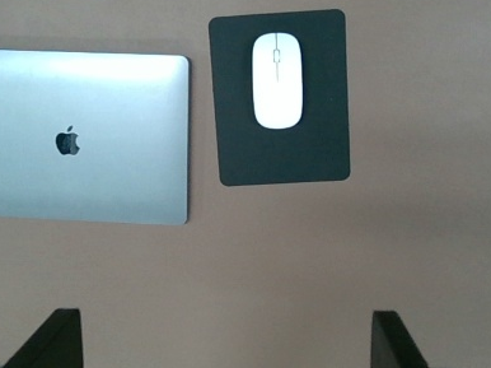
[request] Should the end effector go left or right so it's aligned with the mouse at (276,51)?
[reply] Going by the photo, right.
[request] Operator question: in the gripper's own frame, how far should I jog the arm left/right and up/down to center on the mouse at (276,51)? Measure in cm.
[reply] It's 3.2 centimeters right and 13.9 centimeters up.
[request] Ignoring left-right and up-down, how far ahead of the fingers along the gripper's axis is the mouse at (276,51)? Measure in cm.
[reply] 42.4 centimeters.
